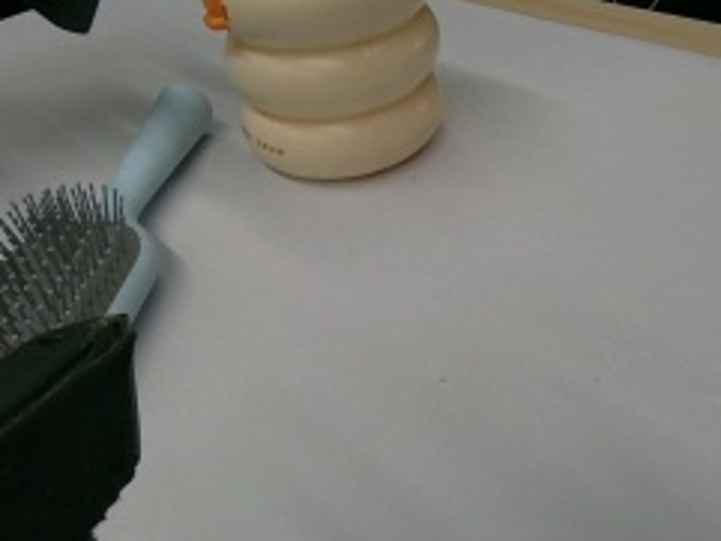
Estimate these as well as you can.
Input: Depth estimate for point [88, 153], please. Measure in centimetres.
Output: 37.6cm
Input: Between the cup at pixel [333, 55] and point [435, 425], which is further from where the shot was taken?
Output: the cup at pixel [333, 55]
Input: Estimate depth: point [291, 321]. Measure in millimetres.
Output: 251mm
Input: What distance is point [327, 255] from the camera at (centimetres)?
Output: 27.8cm
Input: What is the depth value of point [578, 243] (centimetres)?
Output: 26.2cm
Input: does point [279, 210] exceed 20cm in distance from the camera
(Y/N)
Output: Y
